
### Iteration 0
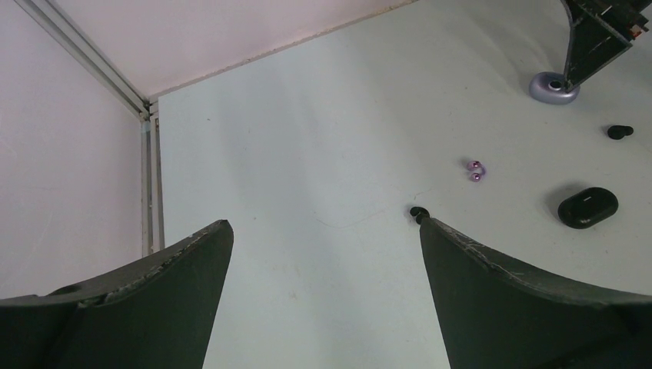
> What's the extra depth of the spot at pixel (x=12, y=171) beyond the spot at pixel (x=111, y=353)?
~30.7 cm
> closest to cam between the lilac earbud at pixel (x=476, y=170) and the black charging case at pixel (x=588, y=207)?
the black charging case

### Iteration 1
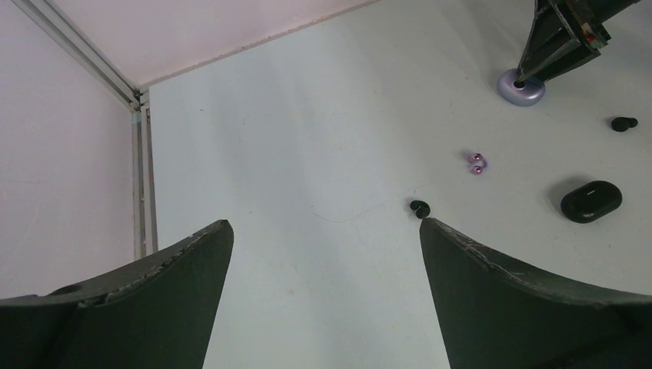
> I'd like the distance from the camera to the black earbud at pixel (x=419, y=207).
~42.5 cm

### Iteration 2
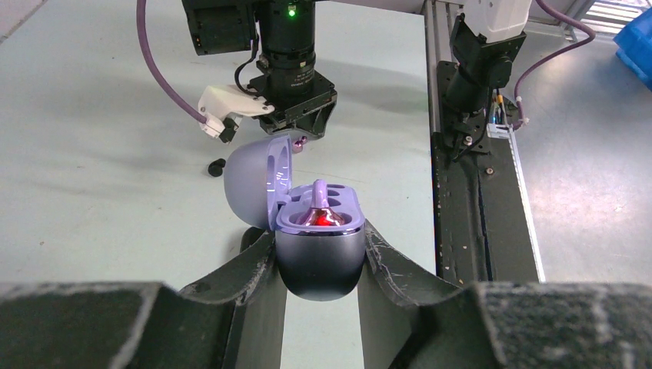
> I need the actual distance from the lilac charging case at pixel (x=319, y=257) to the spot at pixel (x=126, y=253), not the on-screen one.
~36.7 cm
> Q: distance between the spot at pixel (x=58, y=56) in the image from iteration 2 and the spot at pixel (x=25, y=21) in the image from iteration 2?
~11.7 cm
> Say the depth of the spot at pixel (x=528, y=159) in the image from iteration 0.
~45.2 cm
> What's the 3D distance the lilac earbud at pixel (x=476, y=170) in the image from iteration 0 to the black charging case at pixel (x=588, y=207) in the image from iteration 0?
~13.2 cm
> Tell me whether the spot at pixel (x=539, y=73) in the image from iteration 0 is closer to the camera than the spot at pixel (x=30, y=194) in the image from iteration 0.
nope
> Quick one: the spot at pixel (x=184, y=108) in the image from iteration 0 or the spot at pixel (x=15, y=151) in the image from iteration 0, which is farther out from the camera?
the spot at pixel (x=184, y=108) in the image from iteration 0
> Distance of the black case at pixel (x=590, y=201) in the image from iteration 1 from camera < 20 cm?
nope
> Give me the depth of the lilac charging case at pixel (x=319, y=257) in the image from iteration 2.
~9.1 cm
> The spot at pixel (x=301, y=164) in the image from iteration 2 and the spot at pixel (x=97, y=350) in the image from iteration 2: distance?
~43.1 cm
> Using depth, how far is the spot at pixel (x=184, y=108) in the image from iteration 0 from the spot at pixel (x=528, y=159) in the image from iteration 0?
~58.9 cm
